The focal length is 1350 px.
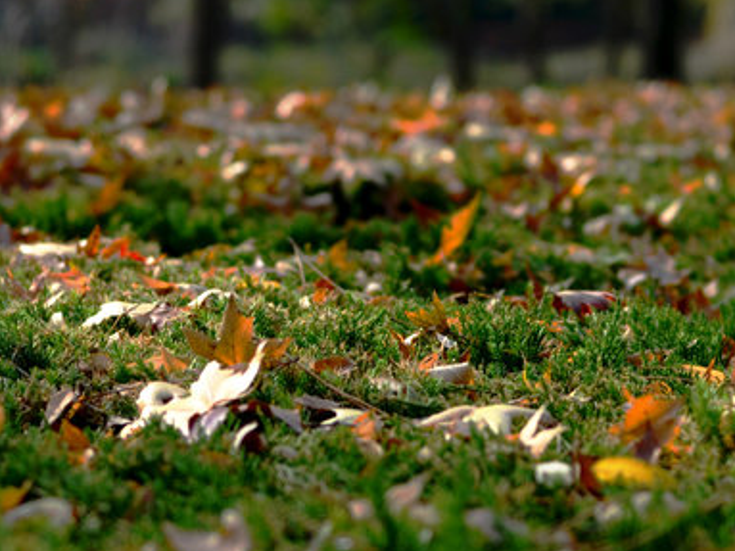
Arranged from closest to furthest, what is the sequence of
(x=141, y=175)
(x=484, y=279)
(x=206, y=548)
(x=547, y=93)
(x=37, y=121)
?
(x=206, y=548) → (x=484, y=279) → (x=141, y=175) → (x=37, y=121) → (x=547, y=93)

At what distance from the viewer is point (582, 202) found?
4701 mm

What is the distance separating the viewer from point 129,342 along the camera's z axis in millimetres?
2828

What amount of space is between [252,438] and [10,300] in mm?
940

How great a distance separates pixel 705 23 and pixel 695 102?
23.2 m

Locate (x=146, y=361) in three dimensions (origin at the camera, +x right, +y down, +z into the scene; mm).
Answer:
(-445, 174, 2718)

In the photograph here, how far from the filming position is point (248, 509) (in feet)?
6.96

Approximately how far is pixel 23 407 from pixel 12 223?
1.81 metres

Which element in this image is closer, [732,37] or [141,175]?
[141,175]

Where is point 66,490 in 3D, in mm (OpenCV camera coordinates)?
(-491, 350, 2198)

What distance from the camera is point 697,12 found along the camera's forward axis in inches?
1234

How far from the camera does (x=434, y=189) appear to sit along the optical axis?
4.67 meters

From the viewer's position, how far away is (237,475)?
2.29 m

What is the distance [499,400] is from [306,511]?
648mm

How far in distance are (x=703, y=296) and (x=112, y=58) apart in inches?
1448

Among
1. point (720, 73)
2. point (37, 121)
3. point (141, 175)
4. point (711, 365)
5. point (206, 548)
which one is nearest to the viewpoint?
point (206, 548)

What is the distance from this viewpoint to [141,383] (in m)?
2.68

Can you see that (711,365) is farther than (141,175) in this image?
No

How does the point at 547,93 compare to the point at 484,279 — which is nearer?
the point at 484,279

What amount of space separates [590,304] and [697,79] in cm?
2063

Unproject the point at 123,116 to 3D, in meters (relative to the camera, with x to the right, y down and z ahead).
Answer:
(-1.14, -0.74, 6.29)

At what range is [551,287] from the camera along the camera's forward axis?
3674 mm

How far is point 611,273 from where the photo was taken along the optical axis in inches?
153
